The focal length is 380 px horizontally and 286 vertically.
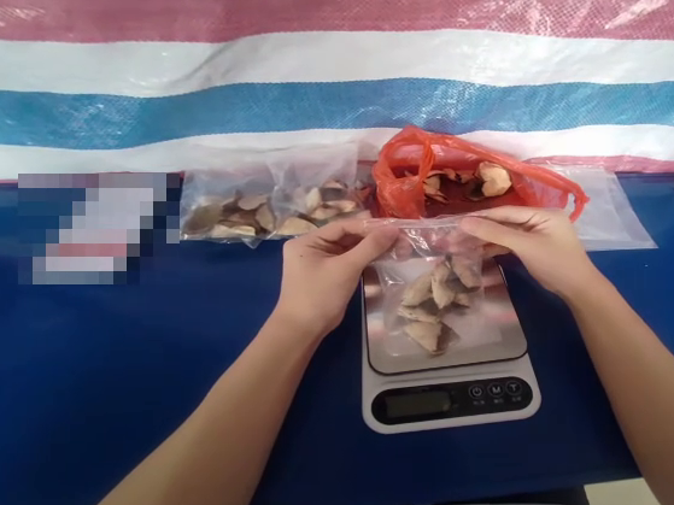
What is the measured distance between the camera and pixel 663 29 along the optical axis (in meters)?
0.24

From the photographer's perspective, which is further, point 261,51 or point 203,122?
point 203,122

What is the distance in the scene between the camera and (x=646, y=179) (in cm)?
44.7

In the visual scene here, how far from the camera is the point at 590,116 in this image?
0.35m

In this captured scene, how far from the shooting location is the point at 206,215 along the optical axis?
0.41 metres

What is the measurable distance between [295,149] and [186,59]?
147 mm

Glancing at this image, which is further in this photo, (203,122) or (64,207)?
(64,207)

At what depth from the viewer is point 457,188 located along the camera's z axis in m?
0.44

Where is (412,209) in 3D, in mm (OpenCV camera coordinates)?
(69, -52, 344)

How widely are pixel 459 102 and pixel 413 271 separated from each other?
0.764ft

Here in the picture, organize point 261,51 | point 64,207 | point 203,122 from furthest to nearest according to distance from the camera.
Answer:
point 64,207 → point 203,122 → point 261,51

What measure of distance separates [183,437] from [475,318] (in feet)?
0.70

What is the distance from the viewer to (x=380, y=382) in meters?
0.31

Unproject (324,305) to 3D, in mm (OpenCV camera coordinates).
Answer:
(-6, 49, 289)

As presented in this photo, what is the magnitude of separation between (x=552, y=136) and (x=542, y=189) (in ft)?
0.30

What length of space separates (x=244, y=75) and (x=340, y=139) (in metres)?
0.12

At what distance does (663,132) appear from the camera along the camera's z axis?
373 millimetres

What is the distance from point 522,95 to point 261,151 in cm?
29.0

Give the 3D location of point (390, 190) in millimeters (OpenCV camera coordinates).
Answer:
(49, -75, 346)

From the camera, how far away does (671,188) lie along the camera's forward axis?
1.424ft

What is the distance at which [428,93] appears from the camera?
0.36 metres

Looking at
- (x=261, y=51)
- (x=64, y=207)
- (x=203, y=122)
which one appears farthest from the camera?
(x=64, y=207)
